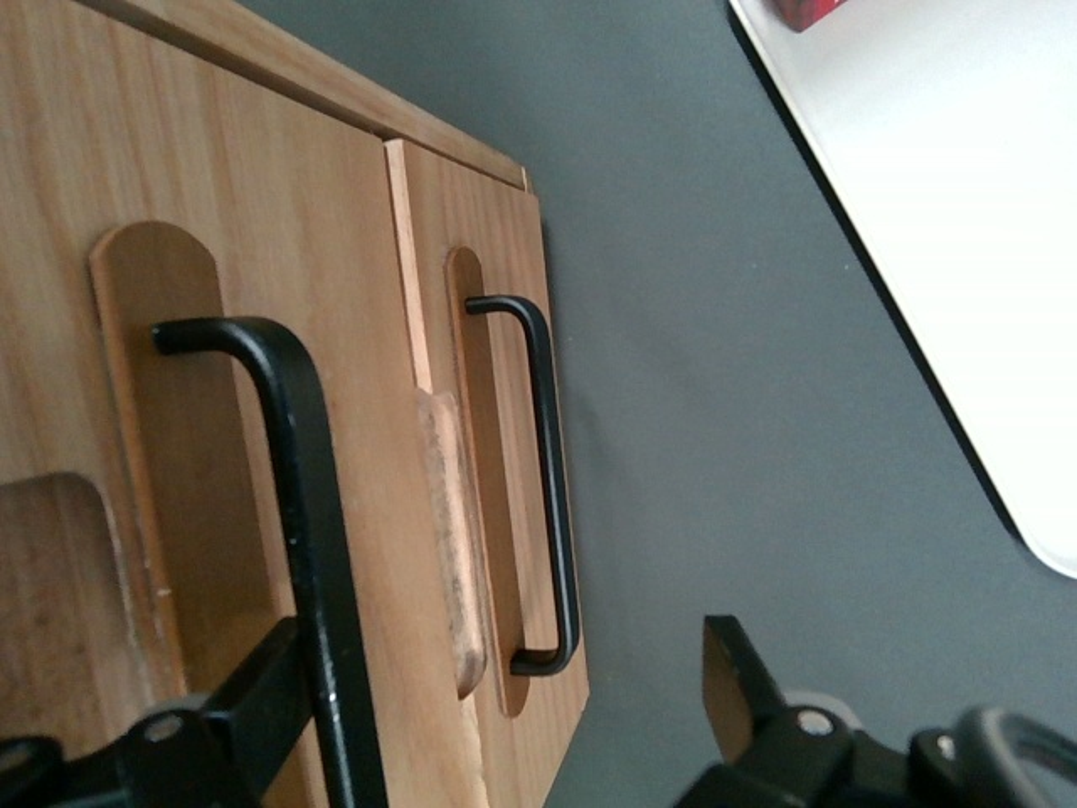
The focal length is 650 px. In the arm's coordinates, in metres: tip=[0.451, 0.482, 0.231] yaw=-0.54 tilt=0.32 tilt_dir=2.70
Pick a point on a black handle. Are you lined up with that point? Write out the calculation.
Black handle: pixel (529, 660)
Spot straight below the gripper: (662, 426)
Error right in the image ≈ -0.040 m
Error up in the image ≈ -0.083 m
Image right, in the arm's axes = (cos(yaw), sin(yaw)) = (cos(-0.54), sin(-0.54)) = (0.858, -0.514)
Image up, in the arm's axes = (-sin(yaw), cos(yaw)) = (0.514, 0.858)
Move = error right × image right + error up × image up = -0.040 × (0.858, -0.514) + (-0.083) × (0.514, 0.858) = (-0.077, -0.051) m
Goal = tip + move = (0.451, 0.482) + (-0.077, -0.051) = (0.374, 0.431) m
Length of the move = √((-0.077)² + (-0.051)²) = 0.092 m
Lined up (within 0.02 m)? 0.092 ≥ 0.02, so no
